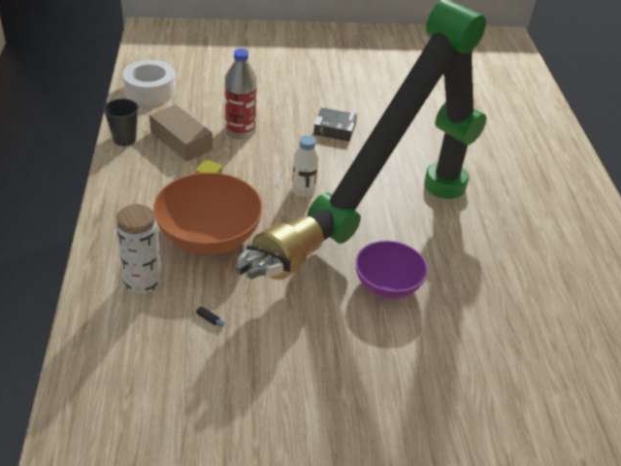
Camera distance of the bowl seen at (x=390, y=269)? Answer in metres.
Roughly 1.34 m.
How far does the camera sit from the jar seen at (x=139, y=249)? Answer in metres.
Roughly 1.18 m.
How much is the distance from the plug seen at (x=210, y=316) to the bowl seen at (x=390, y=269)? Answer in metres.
Roughly 0.33 m.
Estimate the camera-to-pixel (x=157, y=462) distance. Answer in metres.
Roughly 1.03 m.
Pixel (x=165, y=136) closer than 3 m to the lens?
Yes.
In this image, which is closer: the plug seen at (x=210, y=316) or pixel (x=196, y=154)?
The plug seen at (x=210, y=316).
